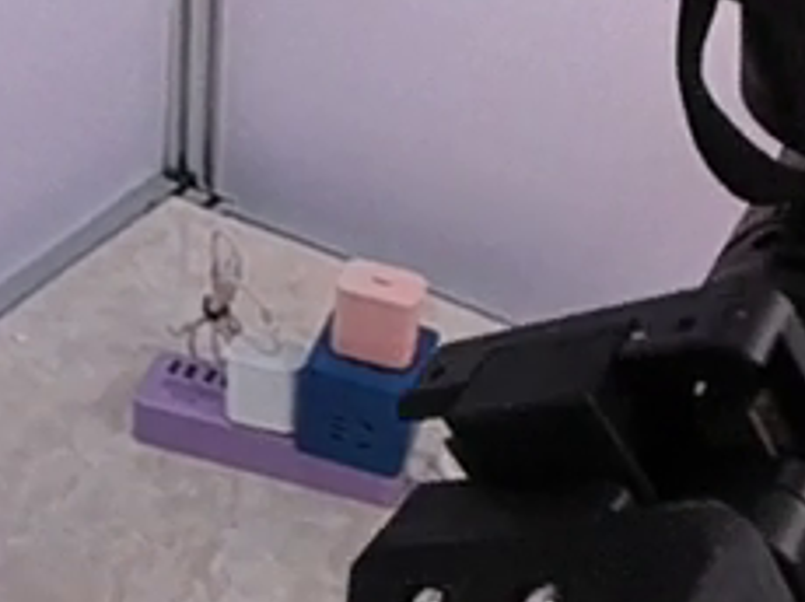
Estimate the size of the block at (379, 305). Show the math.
Real span ≈ 5.1 cm
Endpoints: (370, 366), (385, 266)
Span in the image = √((385 - 370)² + (366 - 266)²) = 101 px
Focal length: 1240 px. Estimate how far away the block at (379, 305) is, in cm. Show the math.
Distance from the camera = focal length × real span / span in the image = 1240 × 5.1 / 101 = 62.6 cm
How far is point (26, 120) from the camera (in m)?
0.782
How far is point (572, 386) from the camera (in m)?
0.148
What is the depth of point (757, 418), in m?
0.139
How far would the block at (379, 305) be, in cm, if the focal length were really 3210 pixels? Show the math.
Distance from the camera = focal length × real span / span in the image = 3210 × 5.1 / 101 = 162.1 cm
